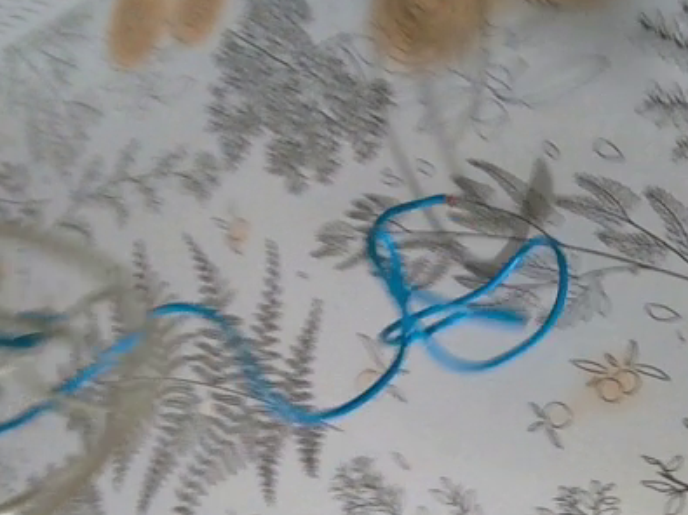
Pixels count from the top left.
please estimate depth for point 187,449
Its depth is about 222 mm.
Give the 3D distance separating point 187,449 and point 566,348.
They're about 135 mm apart.
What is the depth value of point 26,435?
It's 296 mm away.
